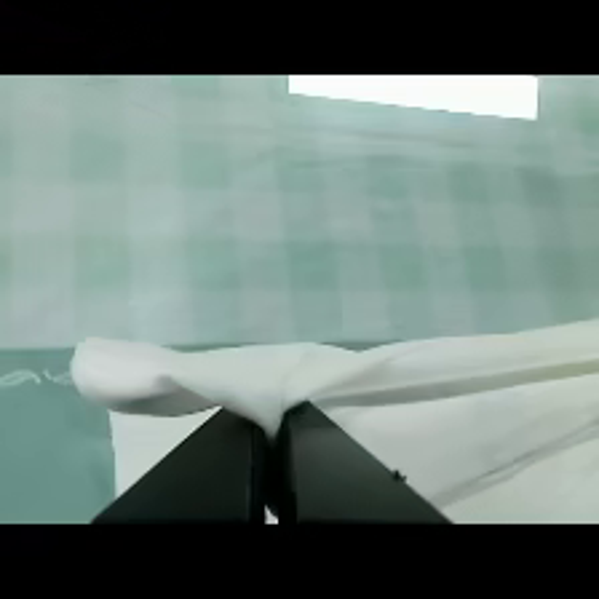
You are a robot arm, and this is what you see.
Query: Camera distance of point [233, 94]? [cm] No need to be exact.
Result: 51 centimeters.
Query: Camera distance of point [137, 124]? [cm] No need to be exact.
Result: 48 centimeters.
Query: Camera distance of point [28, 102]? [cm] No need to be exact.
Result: 46 centimeters.
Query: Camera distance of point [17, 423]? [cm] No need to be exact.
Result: 39 centimeters.
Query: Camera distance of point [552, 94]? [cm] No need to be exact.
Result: 59 centimeters.
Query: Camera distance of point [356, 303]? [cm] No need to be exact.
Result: 48 centimeters.
